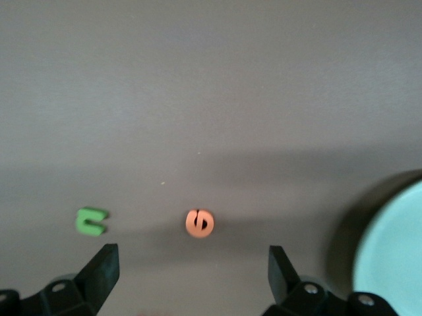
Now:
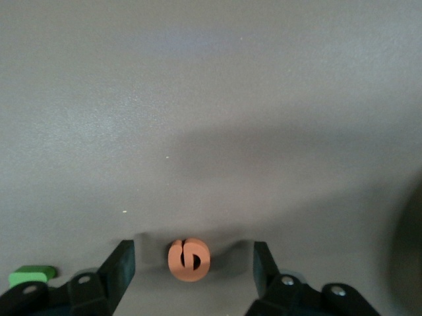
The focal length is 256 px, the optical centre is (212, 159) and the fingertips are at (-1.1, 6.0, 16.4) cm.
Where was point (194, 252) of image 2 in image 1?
[204, 218]
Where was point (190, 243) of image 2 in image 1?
[202, 212]
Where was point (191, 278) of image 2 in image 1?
[199, 235]
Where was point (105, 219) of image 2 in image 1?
[147, 187]
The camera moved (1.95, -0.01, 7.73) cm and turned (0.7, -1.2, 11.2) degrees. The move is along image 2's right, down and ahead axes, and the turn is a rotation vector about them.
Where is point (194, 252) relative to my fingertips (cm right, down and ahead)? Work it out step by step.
Match in image 1: (204, 218)
Lens distortion: small
Corrected for the turn = (204, 218) rotated by (-0.7, 1.2, -11.2) degrees = (221, 221)
Parallax in y = 221 - 252 = -31 px
Pixels from centre = 221 - 159 = 62 px
Depth = (focal length · move down - pixels from centre · move ahead) / parallax = (256 · (-0.01) - 62 · 7.73) / (-31) = (-2.56 - 479.26) / (-31) = -481.82 / (-31) = 15.5 cm
Right of the camera = (x - centre x) · depth / focal length = (194 - 212) · 15.5 / 256 = -1.1 cm
Down from the camera = (y - centre y) · depth / focal length = (252 - 159) · 15.5 / 256 = 5.6 cm
From the fingertips = (right, down, depth) - fingertips = (-1.1, 5.6, 15.5) - (-1.1, 6.0, 16.4) = (0.0, -0.4, -0.9) cm
Is that point where the fingertips would close? yes
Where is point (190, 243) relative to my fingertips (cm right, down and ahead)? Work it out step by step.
Match in image 1: (202, 212)
Lens distortion: small
Corrected for the turn = (202, 212) rotated by (-0.7, 1.2, -11.2) degrees = (218, 216)
Parallax in x = 218 - 190 = 28 px
Pixels from centre = 218 - 212 = 6 px
Depth = (focal length · move right - pixels from centre · move ahead) / parallax = (256 · 1.95 - 6 · 7.73) / 28 = (499.2 - 46.38) / 28 = 452.82 / 28 = 16.2 cm
Right of the camera = (x - centre x) · depth / focal length = (190 - 212) · 16.2 / 256 = -1.4 cm
Down from the camera = (y - centre y) · depth / focal length = (243 - 159) · 16.2 / 256 = 5.3 cm
From the fingertips = (right, down, depth) - fingertips = (-1.4, 5.3, 16.2) - (-1.1, 6.0, 16.4) = (-0.3, -0.7, -0.2) cm
Is that point where the fingertips would close? yes
